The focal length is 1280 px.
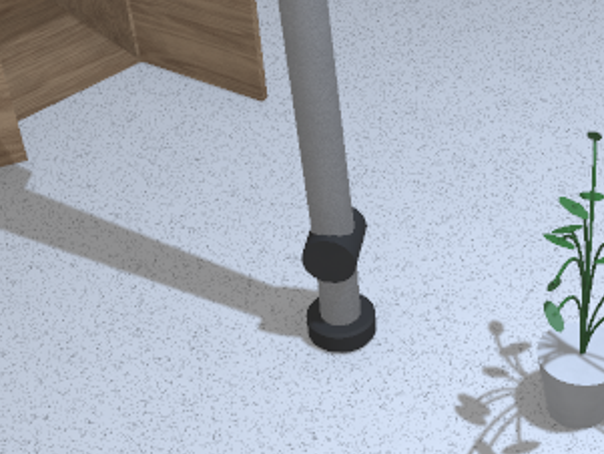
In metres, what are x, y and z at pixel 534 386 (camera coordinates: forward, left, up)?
(1.586, -0.288, -0.198)

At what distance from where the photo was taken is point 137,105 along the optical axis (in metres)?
2.14

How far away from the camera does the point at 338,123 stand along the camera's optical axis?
4.797ft

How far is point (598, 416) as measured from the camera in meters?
1.52

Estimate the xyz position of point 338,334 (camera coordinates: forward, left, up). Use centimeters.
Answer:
(163.6, -4.6, -13.7)

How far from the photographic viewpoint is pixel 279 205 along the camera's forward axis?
1.90m

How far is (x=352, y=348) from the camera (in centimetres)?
164.9

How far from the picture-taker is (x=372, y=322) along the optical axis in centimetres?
165.2

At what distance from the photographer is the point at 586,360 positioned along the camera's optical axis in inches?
58.50

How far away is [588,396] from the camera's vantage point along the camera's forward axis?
1.47m

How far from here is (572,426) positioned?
1.53 metres

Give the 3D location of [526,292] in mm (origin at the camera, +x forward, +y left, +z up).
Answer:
(1717, -301, -87)
